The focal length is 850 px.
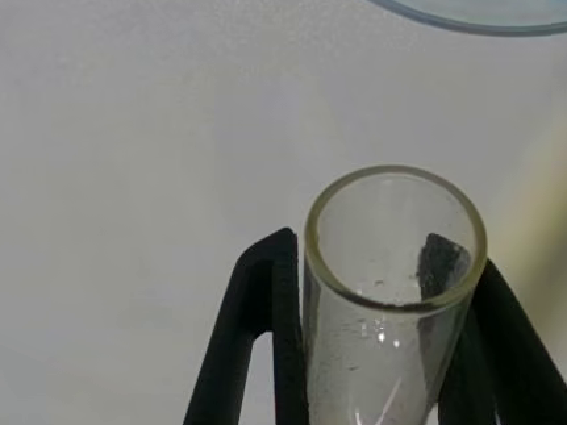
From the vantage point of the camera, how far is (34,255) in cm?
29.4

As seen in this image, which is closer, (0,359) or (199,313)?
(199,313)

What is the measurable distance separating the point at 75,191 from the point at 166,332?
0.068 m

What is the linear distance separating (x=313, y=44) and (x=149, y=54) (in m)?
0.044

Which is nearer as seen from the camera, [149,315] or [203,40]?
[203,40]

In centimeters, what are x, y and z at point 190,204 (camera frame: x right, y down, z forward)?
(-2.8, -0.2, 25.7)

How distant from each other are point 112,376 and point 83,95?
0.462 ft

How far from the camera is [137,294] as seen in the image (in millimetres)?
294

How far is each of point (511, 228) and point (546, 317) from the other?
0.038m

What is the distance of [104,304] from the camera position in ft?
0.998

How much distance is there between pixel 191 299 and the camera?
0.289m

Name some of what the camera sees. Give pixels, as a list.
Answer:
- yellow tube (371, 404)

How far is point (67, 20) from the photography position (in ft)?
0.726

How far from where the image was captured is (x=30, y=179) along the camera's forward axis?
26.7 centimetres

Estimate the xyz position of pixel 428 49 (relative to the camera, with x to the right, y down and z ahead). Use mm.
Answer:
(34, -37, 201)

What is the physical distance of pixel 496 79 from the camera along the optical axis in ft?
0.662

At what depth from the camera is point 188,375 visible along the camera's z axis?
323 mm

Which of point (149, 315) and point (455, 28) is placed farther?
point (149, 315)
